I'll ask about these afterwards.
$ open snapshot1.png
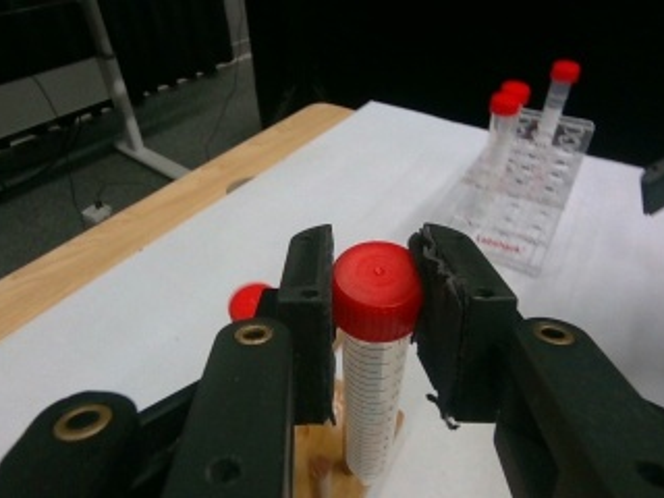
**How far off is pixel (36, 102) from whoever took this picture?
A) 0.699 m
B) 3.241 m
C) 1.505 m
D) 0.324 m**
C) 1.505 m

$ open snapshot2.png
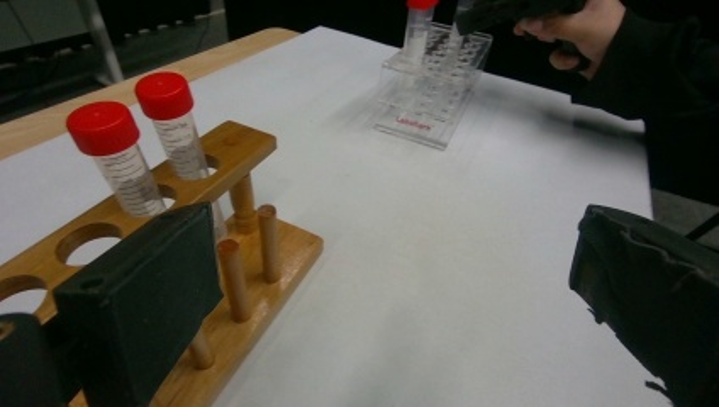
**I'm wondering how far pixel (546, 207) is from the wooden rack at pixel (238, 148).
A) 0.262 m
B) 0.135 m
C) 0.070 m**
A) 0.262 m

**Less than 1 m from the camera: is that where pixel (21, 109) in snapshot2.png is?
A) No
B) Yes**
A) No

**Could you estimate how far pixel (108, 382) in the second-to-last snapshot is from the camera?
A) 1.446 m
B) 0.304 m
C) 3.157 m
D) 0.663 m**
B) 0.304 m

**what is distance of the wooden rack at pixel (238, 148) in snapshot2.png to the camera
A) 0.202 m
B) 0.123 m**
A) 0.202 m

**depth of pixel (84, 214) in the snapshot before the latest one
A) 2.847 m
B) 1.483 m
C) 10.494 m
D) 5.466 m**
B) 1.483 m

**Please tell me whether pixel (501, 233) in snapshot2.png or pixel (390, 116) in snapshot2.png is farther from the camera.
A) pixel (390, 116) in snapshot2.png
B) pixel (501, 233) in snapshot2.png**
A) pixel (390, 116) in snapshot2.png

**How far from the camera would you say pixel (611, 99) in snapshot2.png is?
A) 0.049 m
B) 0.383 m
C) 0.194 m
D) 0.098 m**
B) 0.383 m

